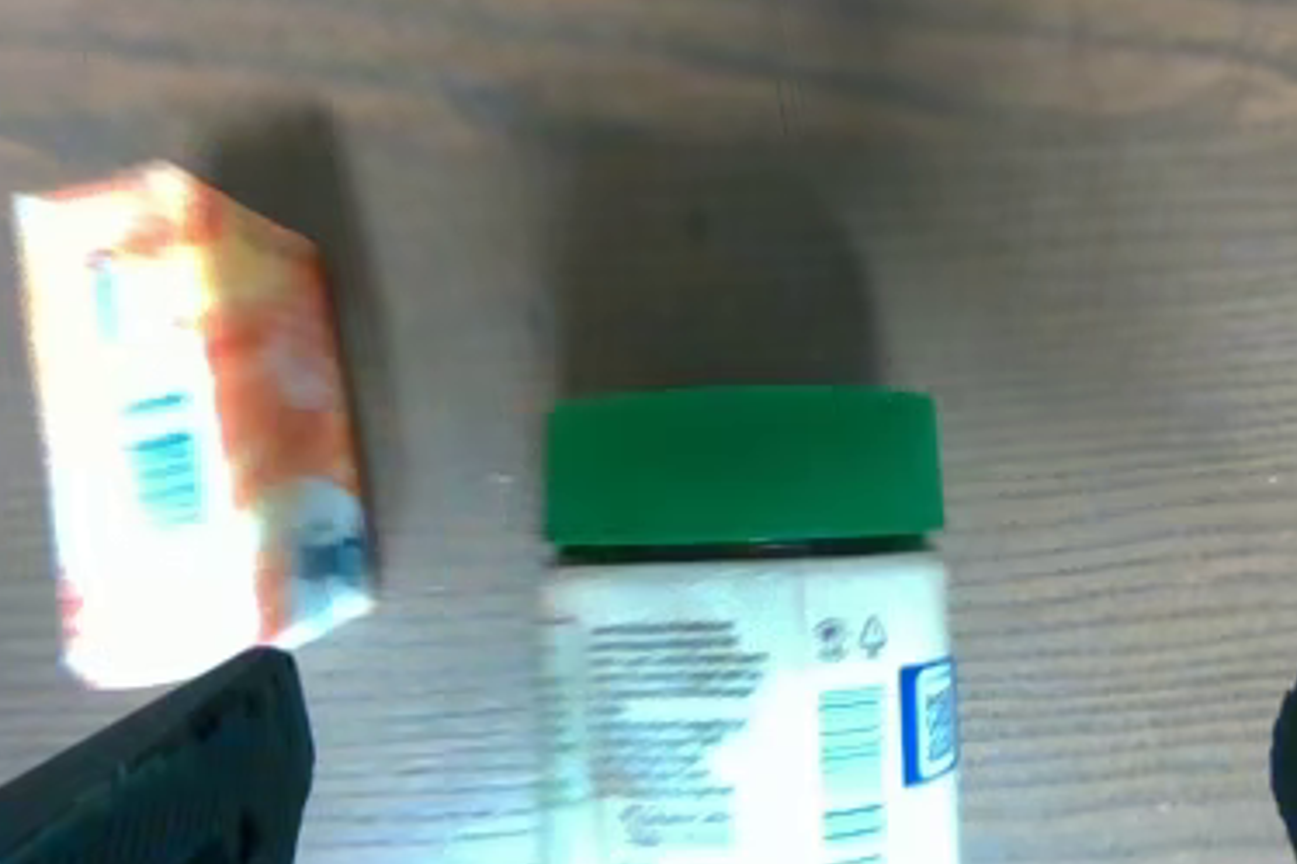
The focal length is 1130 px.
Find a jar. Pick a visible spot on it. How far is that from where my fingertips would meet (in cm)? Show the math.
Where the fingertips would meet: pixel (774, 715), depth ≈ 9.5 cm
Jar: pixel (750, 667), depth ≈ 15.4 cm
Ahead = object depth - fingertip depth = 15.4 - 9.5 = 5.9 cm
Right of the fingertips ≈ -0.4 cm
Down from the fingertips ≈ 1.4 cm
Distance = √(ahead² + right² + down²) = √(5.9² + (-0.4)² + 1.4²) = 6.1 cm
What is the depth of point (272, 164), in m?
0.222
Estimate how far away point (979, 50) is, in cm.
24.2
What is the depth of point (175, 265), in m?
0.167
